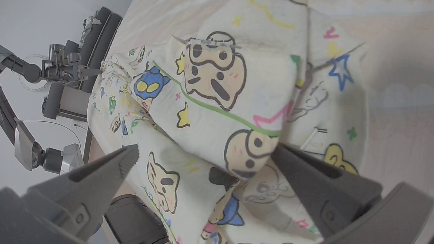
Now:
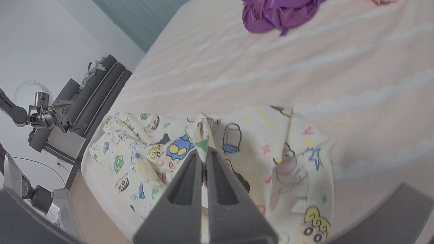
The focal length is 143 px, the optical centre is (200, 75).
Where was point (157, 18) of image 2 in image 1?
out of view
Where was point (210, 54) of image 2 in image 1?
out of view
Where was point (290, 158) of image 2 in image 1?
[305, 71]
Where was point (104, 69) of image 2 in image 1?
[99, 22]
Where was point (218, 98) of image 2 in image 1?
[208, 12]
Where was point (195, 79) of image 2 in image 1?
[183, 0]
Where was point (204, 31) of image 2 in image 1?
out of view
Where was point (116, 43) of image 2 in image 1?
out of view
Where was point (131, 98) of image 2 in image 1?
[122, 39]
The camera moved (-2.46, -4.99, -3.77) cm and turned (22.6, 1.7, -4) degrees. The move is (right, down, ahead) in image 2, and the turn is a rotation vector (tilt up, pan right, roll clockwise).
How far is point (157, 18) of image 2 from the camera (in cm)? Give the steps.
Match in image 1: out of view, so can't triangulate
Depth ~ 190.3 cm
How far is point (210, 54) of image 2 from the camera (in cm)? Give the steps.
Match in image 1: out of view, so can't triangulate
Depth ~ 37.9 cm
